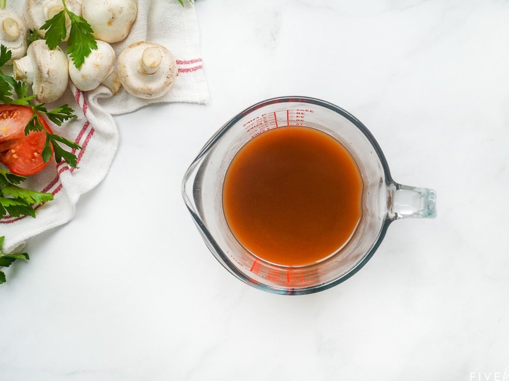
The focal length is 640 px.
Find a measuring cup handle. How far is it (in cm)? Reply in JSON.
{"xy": [410, 202], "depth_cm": 38.0}
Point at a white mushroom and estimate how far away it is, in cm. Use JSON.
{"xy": [43, 71], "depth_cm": 42.6}
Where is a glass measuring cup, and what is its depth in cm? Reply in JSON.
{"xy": [374, 194], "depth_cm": 40.3}
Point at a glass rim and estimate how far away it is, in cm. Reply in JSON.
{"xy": [219, 249], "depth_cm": 38.1}
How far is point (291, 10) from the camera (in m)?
0.458
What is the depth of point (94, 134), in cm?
45.2
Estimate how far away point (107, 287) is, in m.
0.461
